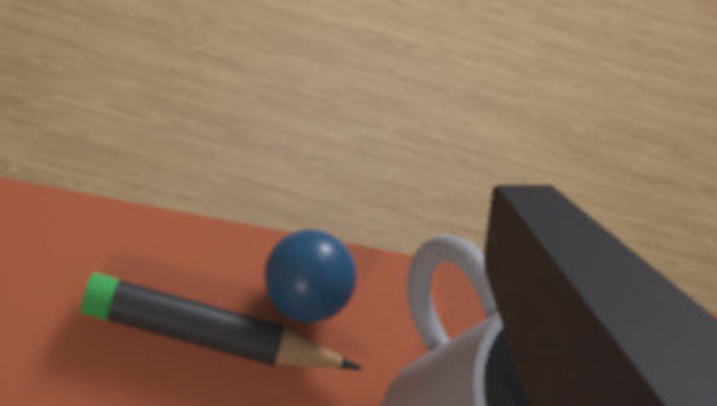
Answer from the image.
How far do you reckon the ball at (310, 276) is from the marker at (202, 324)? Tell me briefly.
Going straight from the ball at (310, 276) to the marker at (202, 324) covers 0.05 metres.

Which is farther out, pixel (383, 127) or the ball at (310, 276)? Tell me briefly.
Between pixel (383, 127) and the ball at (310, 276), the object deeper in the scene is pixel (383, 127).

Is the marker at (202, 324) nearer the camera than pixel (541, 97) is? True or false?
True.

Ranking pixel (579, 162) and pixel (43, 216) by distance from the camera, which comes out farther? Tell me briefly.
Comparing how far pixel (579, 162) and pixel (43, 216) are from the camera, the farther is pixel (579, 162).

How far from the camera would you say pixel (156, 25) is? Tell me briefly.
From where the picture was taken, pixel (156, 25) is about 1.36 metres away.

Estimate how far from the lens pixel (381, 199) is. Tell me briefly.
Relative to the camera, pixel (381, 199) sits at a depth of 1.36 metres.

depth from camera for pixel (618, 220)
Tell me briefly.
In this image, the depth of pixel (618, 220) is roughly 1.45 metres.

